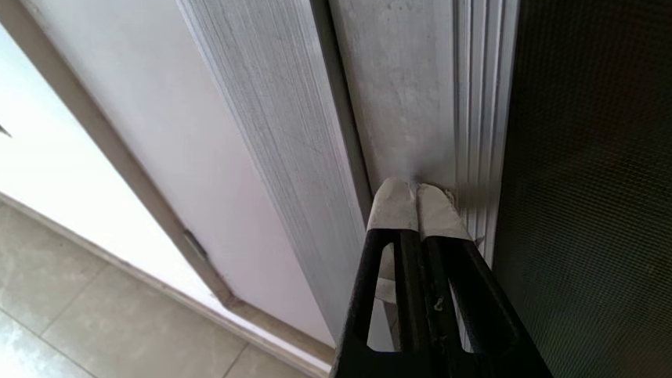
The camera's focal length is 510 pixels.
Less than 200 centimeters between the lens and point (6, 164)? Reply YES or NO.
YES
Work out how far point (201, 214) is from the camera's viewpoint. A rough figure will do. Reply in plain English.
Close to 93 centimeters.
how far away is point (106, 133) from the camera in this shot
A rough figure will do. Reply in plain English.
About 87 centimeters.
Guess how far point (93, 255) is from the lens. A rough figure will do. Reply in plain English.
The depth is 173 centimeters.
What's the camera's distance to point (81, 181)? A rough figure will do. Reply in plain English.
Around 109 centimeters.
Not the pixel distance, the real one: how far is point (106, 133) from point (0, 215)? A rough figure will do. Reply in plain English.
It comes to 138 centimeters.
